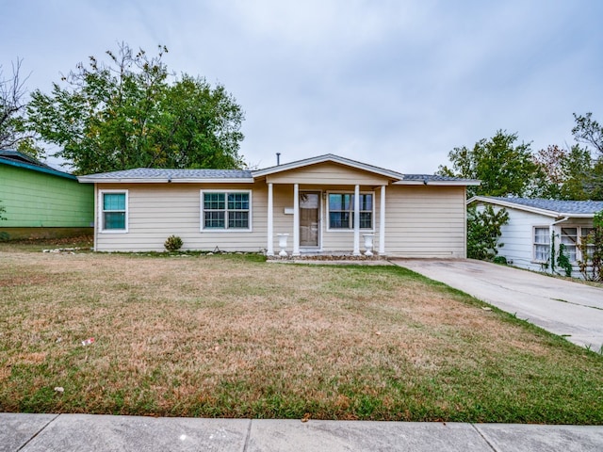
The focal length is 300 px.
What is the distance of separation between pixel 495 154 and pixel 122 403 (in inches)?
1155

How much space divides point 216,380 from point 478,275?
7332 mm

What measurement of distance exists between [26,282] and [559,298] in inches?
374

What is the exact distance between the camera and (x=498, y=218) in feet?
37.6

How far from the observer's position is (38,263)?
7359mm

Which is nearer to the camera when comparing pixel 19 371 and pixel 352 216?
pixel 19 371

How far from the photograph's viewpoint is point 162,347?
282cm

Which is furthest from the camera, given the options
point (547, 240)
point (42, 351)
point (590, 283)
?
point (547, 240)

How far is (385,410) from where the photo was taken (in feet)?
6.36

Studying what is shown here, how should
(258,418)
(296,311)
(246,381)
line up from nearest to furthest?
1. (258,418)
2. (246,381)
3. (296,311)

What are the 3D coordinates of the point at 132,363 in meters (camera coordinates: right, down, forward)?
(-1.41, 1.15, 2.48)

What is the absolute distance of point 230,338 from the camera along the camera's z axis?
10.1 feet

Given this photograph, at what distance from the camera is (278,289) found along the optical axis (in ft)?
17.5

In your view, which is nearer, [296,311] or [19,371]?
[19,371]

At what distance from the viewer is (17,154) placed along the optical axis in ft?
46.6

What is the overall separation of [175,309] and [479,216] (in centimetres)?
1203

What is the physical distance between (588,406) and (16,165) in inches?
677

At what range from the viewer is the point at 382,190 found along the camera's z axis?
9680 millimetres

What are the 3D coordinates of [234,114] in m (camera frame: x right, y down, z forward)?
(-5.83, -9.66, 25.81)

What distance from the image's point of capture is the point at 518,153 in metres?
24.1

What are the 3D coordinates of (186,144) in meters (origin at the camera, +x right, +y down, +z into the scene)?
(-8.14, -5.75, 21.03)

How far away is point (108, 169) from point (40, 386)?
21.2 metres

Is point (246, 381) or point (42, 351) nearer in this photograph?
point (246, 381)
